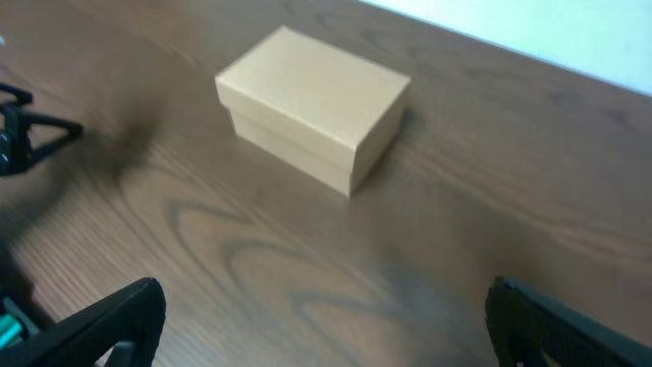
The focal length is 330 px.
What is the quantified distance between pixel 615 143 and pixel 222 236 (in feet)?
1.832

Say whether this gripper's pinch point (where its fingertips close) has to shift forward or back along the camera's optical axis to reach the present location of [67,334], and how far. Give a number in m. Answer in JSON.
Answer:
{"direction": "back", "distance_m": 0.032}

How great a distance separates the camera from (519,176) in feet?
1.436

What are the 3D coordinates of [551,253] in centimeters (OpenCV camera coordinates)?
(26.4, 8.2, 37.7)

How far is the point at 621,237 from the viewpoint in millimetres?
388

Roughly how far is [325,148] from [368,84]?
0.095 metres

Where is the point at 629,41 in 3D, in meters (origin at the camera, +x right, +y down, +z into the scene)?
(0.473, -0.217, 0.507)

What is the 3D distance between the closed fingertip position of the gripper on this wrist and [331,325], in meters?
0.265

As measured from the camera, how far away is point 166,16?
65.6 centimetres

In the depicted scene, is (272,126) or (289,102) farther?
(272,126)

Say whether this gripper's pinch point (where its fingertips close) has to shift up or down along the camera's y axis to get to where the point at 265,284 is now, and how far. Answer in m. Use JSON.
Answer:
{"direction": "down", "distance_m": 0.077}

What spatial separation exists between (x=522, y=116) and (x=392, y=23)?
30.5 centimetres

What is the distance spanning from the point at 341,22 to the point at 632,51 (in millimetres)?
477

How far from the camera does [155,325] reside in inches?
3.62

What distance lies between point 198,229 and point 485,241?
0.340m

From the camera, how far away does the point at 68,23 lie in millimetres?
642

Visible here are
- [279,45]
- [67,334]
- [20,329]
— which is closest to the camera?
[67,334]

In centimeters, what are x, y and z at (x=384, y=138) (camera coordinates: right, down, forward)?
(7.8, -5.6, 42.1)

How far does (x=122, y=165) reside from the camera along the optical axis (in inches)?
17.61

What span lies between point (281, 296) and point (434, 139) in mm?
301

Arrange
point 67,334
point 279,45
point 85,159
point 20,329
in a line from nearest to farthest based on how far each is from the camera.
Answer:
point 67,334
point 20,329
point 279,45
point 85,159

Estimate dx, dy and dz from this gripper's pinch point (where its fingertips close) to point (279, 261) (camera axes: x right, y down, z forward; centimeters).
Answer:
(-4.9, 5.5, 27.8)

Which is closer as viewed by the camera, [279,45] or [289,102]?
[289,102]

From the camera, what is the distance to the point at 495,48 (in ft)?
1.963

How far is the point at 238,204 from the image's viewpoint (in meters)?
0.414

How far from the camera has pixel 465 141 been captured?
0.473 m

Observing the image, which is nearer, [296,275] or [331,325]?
[331,325]
